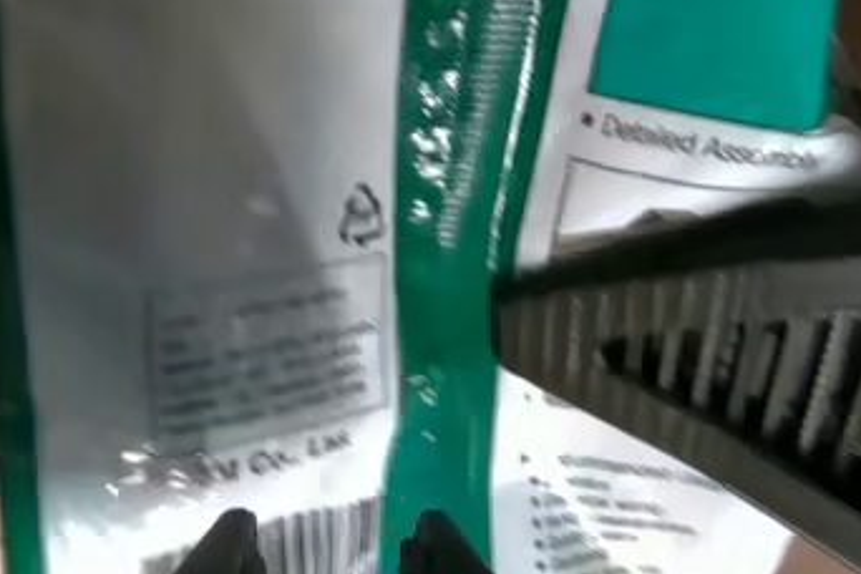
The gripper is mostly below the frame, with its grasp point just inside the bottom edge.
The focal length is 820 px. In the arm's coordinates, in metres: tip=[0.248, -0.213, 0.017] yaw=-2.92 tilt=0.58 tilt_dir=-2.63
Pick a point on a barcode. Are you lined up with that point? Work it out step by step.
Barcode: at (318, 565)
Spot straight below the gripper: (240, 473)
Gap right in the picture ≈ 0.010 m
Gap up in the picture ≈ -0.018 m
Picture right, in the arm's axes = (cos(yaw), sin(yaw)) = (cos(-2.92), sin(-2.92)) = (-0.976, -0.220)
Picture up, in the arm's axes = (-sin(yaw), cos(yaw)) = (0.220, -0.976)
Move = gap right × picture right + gap up × picture up = 0.010 × (-0.976, -0.220) + (-0.018) × (0.220, -0.976) = (-0.014, 0.015) m
New position = tip + move = (0.248, -0.213) + (-0.014, 0.015) = (0.234, -0.198) m
Length of the move = √((-0.014)² + 0.015²) = 0.021 m
Lined up (within 0.02 m)? 0.021 ≥ 0.02, so no
